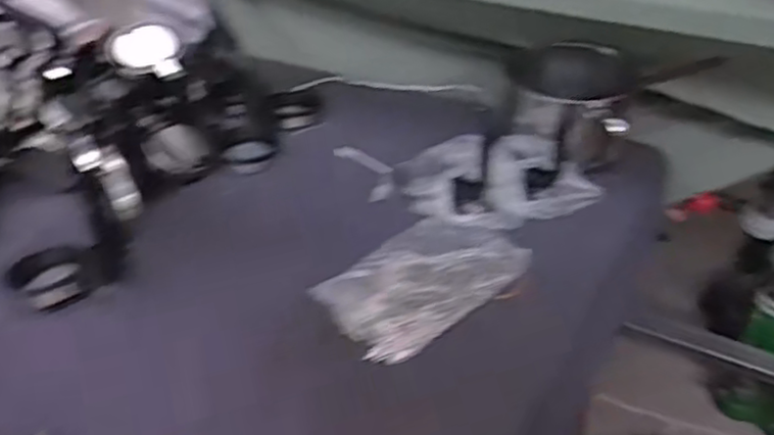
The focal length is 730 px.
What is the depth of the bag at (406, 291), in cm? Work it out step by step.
Opposite edges: (344, 336), (500, 232)
True size ≈ 16.1 cm
Size in the image = √((500 − 344)² + (336 − 232)²) = 187 px
Depth = focal length × true size ÷ size in the image = 730 × 16.1 ÷ 187 = 62.9 cm
